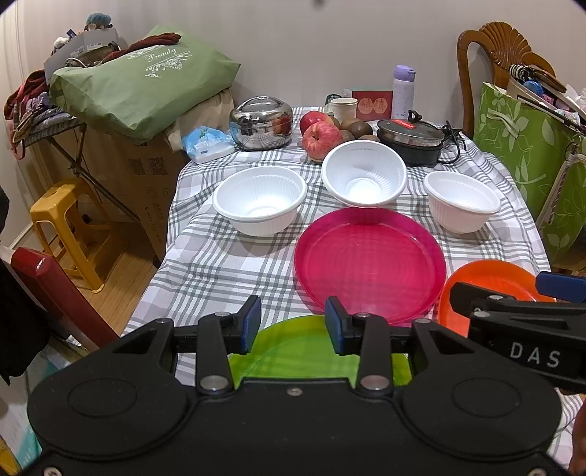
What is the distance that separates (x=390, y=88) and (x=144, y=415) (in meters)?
1.011

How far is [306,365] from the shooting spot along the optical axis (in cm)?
25.6

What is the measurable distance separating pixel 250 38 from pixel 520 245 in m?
0.990

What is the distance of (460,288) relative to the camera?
144 millimetres

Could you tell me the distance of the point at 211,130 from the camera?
598 millimetres

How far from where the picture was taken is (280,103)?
60.0cm

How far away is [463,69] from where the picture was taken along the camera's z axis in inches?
24.24

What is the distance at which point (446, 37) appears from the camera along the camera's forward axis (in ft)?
2.083

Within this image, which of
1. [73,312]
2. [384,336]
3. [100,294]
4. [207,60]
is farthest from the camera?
[100,294]

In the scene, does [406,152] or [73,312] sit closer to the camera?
[73,312]

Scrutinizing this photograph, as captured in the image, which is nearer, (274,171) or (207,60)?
(274,171)

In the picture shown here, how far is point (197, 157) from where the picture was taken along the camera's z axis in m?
0.571

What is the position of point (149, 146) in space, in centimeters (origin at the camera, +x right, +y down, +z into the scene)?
(-43.5, -27.3, 69.3)

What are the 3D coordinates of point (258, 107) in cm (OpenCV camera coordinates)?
(-8.8, -30.5, 58.4)

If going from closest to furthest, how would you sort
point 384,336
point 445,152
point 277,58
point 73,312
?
point 384,336 → point 73,312 → point 445,152 → point 277,58

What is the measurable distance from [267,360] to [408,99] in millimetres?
809

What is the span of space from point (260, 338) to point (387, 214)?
25.5 cm

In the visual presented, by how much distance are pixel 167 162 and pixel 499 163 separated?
0.890 metres

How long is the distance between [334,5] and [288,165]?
2.141ft

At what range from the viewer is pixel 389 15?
0.639 m

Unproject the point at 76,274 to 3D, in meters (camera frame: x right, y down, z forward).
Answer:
(-1.136, 0.189, 1.065)

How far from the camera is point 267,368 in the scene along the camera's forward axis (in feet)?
0.839
